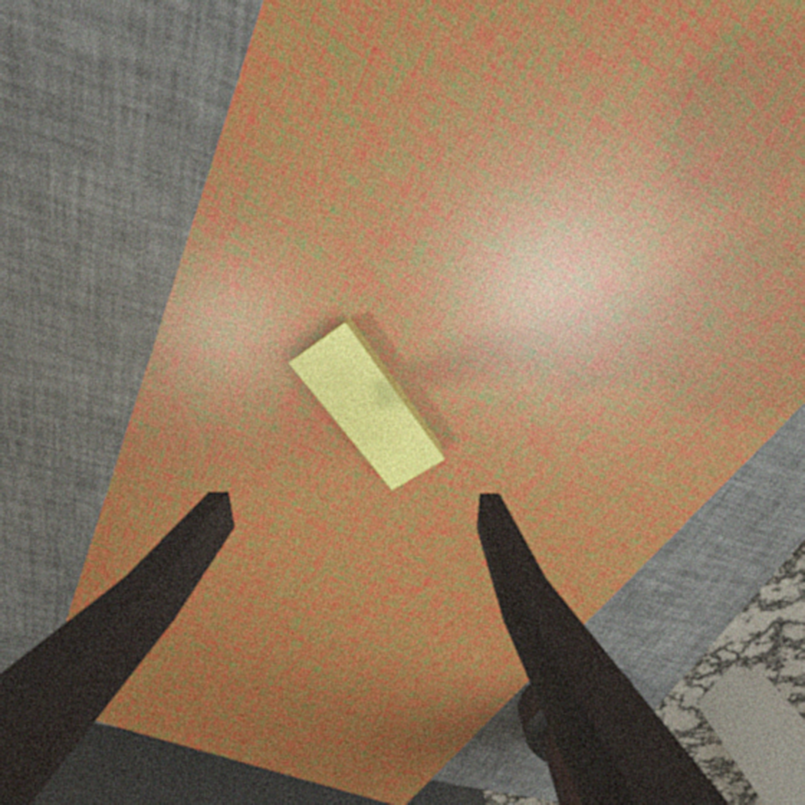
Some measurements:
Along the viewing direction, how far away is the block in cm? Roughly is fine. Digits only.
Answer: 17
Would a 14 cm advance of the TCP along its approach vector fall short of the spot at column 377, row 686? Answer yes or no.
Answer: No.
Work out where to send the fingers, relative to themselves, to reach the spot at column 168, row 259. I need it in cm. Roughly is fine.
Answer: left by 9, up by 7, forward by 9
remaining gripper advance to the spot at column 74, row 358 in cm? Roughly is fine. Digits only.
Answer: 9
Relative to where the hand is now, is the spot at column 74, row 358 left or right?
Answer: left
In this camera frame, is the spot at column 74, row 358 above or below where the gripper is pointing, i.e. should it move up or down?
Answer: up
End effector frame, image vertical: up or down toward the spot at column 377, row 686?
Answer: down
